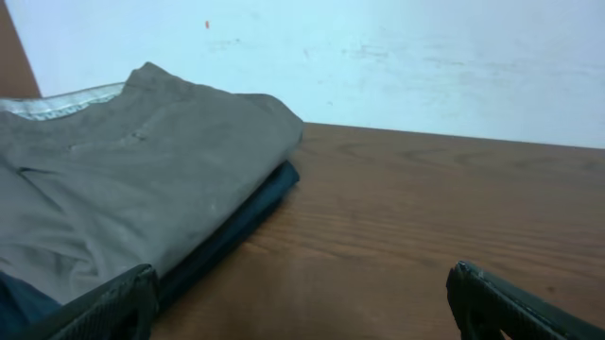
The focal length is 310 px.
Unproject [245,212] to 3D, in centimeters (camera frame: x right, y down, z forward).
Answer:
(-5.4, 3.7, 27.7)

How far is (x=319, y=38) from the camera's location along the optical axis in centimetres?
53.0

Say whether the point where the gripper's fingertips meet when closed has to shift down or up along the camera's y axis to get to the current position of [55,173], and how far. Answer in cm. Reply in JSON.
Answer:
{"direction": "up", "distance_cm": 3.2}

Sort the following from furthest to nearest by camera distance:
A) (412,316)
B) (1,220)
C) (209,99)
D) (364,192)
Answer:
(364,192) → (209,99) → (412,316) → (1,220)

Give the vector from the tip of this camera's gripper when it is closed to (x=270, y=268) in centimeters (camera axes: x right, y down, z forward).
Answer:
(-3.3, 6.3, 20.5)

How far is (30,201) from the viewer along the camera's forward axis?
0.20 metres

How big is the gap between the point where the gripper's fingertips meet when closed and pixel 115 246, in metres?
0.13

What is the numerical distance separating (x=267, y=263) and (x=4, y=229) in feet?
0.65

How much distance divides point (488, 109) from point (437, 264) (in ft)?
1.31

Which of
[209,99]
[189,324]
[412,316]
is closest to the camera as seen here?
[189,324]

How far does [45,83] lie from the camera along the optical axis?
0.61 metres

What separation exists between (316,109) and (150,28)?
331mm

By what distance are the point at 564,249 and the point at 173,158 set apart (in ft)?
1.43

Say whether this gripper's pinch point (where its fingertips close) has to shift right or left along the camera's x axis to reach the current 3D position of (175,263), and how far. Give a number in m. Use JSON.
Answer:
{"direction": "left", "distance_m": 0.083}

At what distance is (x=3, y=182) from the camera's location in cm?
21.0

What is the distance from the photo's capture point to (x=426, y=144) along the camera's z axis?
56.8 centimetres

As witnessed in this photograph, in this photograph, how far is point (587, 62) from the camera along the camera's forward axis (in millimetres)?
530

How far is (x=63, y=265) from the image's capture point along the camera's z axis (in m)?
0.19

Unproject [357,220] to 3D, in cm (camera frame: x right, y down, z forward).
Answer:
(6.4, 6.1, 37.2)

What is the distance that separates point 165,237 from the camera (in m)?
0.19

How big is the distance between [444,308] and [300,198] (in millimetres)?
202

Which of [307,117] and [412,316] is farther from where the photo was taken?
[307,117]

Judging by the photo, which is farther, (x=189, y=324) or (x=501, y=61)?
(x=501, y=61)

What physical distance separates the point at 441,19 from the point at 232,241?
0.48 m

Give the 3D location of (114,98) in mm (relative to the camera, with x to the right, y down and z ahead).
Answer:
(-222, -84, 356)

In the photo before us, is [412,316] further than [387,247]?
No

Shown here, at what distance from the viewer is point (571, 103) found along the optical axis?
57.0cm
